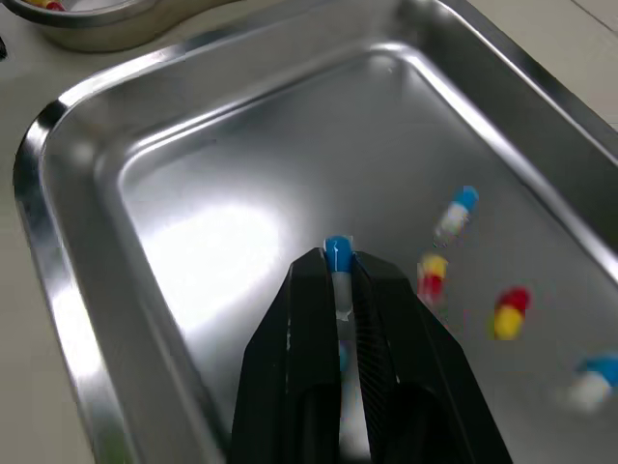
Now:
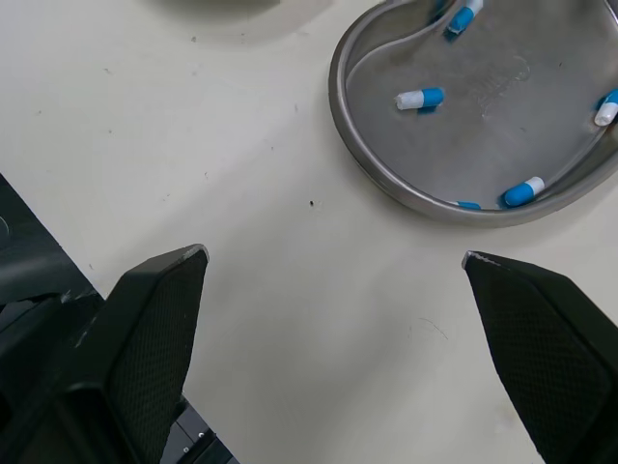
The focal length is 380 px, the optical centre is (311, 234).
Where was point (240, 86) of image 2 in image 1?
out of view
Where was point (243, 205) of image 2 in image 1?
out of view
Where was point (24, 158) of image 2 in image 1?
out of view
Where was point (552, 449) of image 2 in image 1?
on the gripper
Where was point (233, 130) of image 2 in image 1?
out of view
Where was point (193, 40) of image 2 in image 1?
out of view
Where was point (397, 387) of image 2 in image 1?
out of view
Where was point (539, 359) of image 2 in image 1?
on the gripper
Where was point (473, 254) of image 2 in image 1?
on the gripper
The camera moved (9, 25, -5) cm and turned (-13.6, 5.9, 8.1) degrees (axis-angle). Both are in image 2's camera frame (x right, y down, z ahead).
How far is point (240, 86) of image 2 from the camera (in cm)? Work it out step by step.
Same point in image 1: out of view, so can't triangulate
Depth ≈ 17.5 cm
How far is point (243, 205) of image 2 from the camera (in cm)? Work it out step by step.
Same point in image 1: out of view, so can't triangulate
Depth ≈ 16.4 cm
